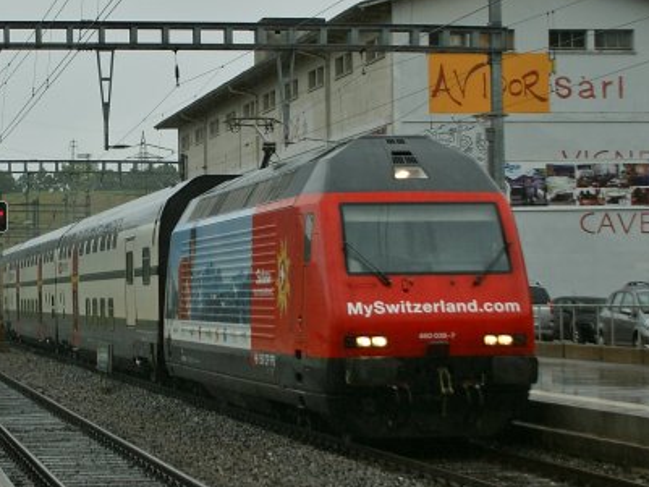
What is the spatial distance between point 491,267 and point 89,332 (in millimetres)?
19158

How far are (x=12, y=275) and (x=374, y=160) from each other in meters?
35.7

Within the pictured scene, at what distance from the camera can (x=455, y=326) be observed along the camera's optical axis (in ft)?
58.3

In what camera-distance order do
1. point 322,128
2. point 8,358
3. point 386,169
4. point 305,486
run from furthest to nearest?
point 322,128, point 8,358, point 386,169, point 305,486

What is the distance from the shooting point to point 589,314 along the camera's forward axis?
130 ft

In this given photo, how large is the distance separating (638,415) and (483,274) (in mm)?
2199

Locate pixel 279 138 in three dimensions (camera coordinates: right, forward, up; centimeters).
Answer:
(-170, 6191, 396)

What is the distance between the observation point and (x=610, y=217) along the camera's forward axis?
5154 cm

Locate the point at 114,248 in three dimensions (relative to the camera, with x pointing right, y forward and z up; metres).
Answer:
(-4.15, 32.35, -0.10)

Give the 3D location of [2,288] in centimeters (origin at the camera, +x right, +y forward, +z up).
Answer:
(-1086, 5506, -155)

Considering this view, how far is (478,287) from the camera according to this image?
18010 millimetres

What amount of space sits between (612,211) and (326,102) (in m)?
10.7

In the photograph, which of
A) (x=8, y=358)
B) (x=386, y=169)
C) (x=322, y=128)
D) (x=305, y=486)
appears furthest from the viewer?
(x=322, y=128)

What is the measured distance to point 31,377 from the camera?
35.9 meters

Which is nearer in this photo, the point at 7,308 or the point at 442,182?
the point at 442,182

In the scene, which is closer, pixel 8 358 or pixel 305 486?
pixel 305 486

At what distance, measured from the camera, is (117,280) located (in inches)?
1251

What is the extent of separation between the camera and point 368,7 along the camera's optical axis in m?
52.8

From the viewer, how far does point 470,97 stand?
50.4 meters

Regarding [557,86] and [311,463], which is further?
[557,86]

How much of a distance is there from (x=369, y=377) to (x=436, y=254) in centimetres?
164

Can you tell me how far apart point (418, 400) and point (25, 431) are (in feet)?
22.6

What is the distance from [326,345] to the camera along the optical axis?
17470mm
